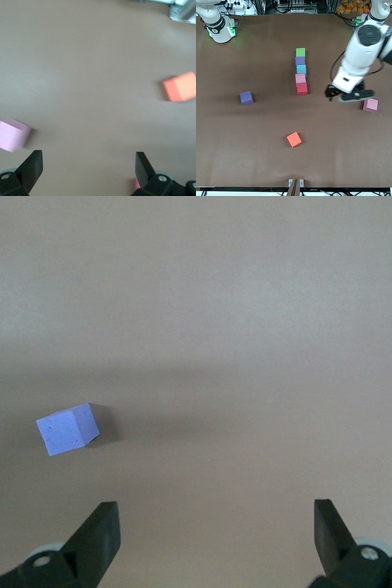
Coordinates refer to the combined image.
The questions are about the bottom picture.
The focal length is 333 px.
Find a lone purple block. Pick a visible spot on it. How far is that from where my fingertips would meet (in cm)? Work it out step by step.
Where the fingertips would meet: pixel (217, 504), depth ≈ 16.4 cm
Lone purple block: pixel (69, 429), depth ≈ 51.3 cm
Forward = object depth − fingertip depth = 51.3 − 16.4 = 34.9 cm
Right of the fingertips ≈ -25.4 cm
Down from the fingertips ≈ 1.2 cm
Total distance = √(forward² + right² + down²) = √(34.9² + (-25.4)² + 1.2²) = 43.2 cm
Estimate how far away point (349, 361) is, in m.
0.580
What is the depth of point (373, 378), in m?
0.587
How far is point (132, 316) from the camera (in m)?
0.553
